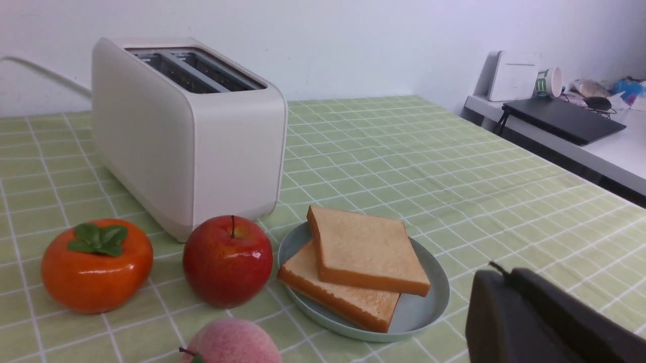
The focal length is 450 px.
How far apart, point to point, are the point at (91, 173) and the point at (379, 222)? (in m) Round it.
0.36 metres

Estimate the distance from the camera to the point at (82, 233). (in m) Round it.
0.38 metres

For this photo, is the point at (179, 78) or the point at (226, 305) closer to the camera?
the point at (226, 305)

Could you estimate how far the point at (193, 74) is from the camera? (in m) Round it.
0.48 metres

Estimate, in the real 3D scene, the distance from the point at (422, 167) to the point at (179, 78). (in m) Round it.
0.46 metres

